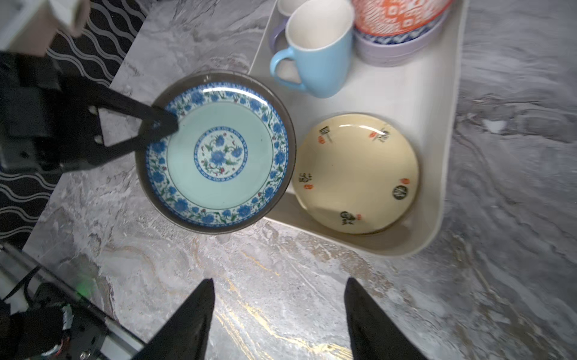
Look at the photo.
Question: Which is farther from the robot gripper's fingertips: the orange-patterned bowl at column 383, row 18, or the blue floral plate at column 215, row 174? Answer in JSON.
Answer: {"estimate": "orange-patterned bowl"}

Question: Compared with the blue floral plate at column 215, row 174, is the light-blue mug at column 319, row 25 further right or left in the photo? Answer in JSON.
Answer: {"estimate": "right"}

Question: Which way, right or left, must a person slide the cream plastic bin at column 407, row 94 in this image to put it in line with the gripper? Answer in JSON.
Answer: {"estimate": "left"}

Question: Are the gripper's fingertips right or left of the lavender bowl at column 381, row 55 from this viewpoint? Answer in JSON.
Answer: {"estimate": "left"}

